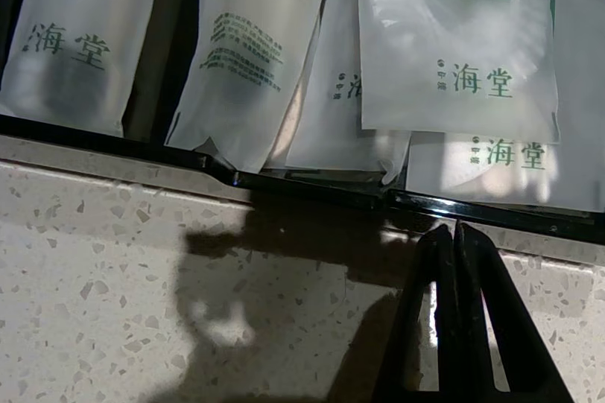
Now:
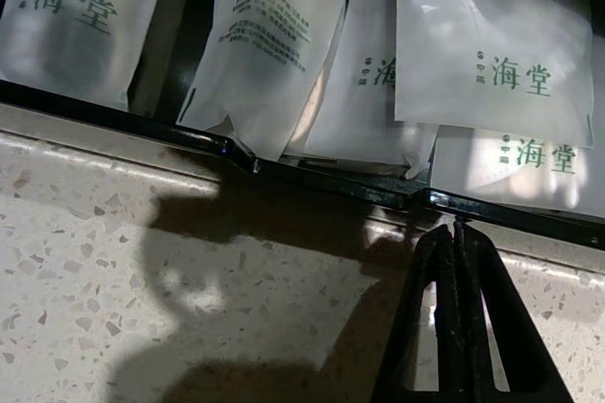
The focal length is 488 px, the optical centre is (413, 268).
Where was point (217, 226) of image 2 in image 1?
hidden
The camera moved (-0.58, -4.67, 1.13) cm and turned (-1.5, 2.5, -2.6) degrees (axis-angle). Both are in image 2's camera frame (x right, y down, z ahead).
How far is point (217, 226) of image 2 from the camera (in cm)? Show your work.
Match in image 1: hidden, so can't triangulate
Depth by eye ≈ 15.8 cm
